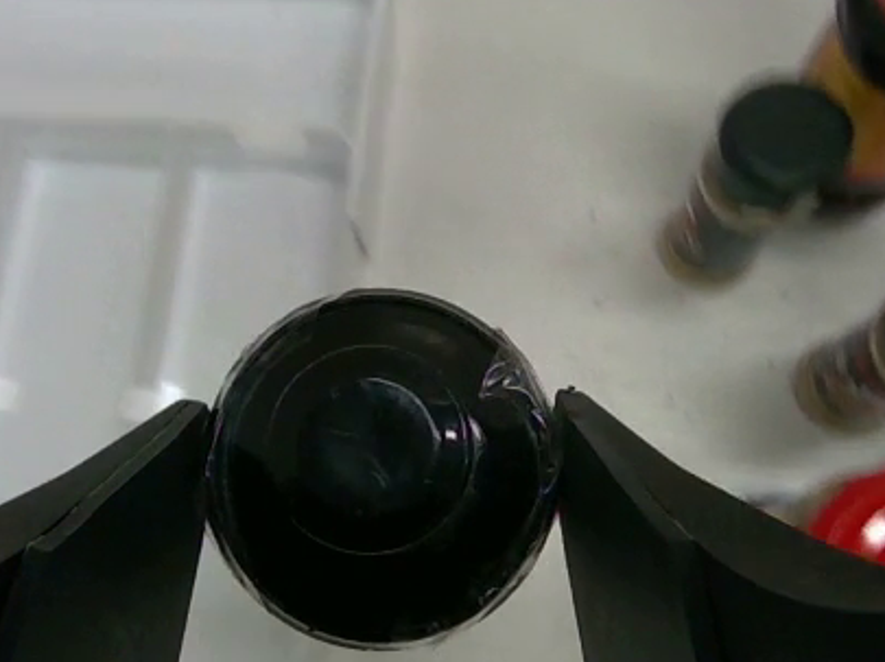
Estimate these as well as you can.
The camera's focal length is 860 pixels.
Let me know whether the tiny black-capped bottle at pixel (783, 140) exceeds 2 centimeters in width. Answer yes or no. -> Yes.
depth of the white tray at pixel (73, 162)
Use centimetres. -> Roughly 39.3 centimeters.
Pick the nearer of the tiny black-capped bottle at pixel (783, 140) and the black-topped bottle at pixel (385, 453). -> The black-topped bottle.
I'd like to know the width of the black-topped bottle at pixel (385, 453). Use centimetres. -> Roughly 5.3 centimeters.
